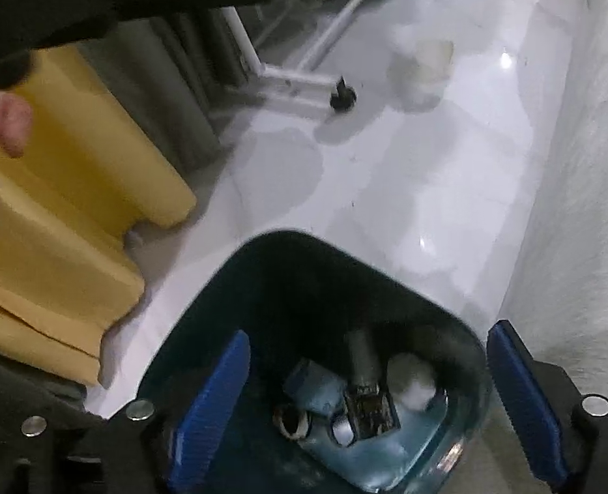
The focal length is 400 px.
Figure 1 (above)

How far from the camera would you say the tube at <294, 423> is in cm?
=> 49.7
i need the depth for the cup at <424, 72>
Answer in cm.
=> 71.2
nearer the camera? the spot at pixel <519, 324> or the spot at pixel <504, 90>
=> spot at pixel <519, 324>
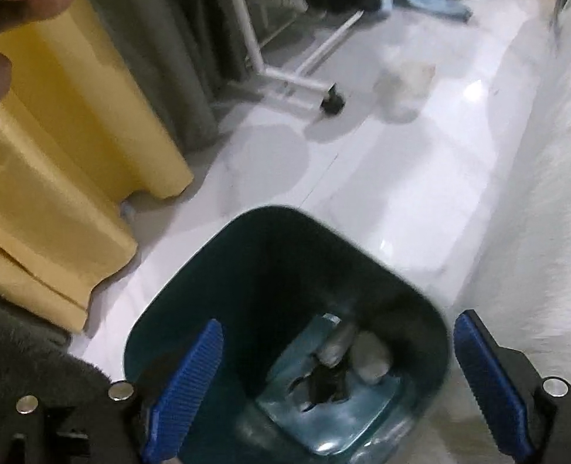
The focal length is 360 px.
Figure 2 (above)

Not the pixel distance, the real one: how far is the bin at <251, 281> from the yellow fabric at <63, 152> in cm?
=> 43.0
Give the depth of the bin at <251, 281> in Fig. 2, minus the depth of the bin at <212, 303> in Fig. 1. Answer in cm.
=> 6.2
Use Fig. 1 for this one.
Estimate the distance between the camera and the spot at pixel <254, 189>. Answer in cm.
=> 71.3
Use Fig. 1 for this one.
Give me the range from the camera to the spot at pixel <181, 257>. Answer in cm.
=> 70.5
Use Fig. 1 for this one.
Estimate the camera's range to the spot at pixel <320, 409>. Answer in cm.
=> 50.0
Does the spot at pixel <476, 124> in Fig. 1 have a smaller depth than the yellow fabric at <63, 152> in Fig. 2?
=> nope
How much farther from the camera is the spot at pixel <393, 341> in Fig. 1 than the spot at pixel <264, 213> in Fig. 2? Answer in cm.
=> 16.3
